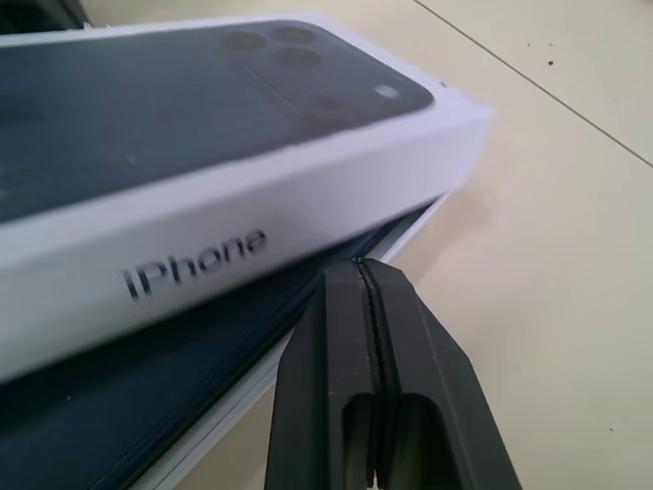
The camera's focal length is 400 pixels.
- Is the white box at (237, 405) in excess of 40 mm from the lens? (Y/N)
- Y
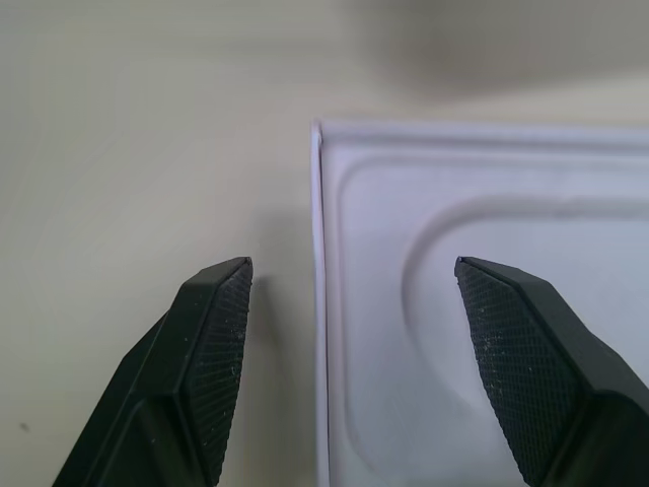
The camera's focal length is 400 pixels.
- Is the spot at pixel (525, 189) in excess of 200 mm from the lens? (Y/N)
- N
